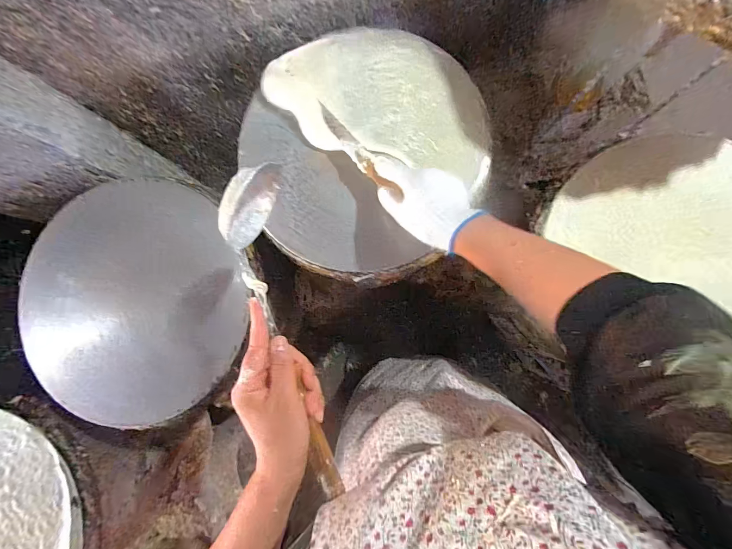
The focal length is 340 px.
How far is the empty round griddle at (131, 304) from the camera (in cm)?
55.0
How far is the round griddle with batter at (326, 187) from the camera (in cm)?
52.4
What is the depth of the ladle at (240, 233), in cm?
33.4
